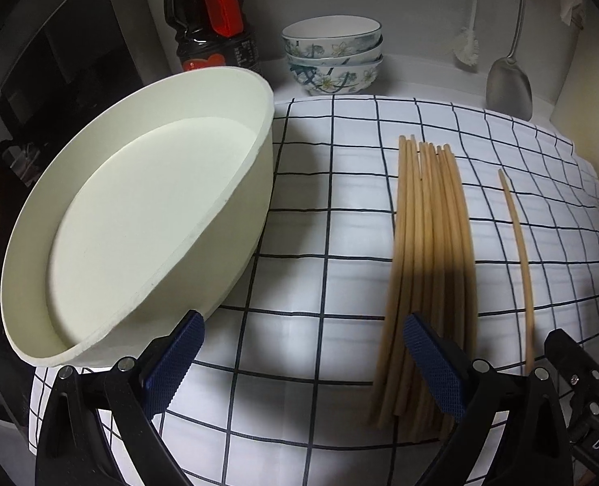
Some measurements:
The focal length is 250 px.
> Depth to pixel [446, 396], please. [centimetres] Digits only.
6.1
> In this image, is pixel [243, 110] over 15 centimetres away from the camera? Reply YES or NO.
YES
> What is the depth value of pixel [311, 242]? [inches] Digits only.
6.6
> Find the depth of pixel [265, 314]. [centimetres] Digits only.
14.5
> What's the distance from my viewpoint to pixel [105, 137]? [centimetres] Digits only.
21.5
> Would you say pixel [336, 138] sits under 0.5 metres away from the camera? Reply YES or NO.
YES
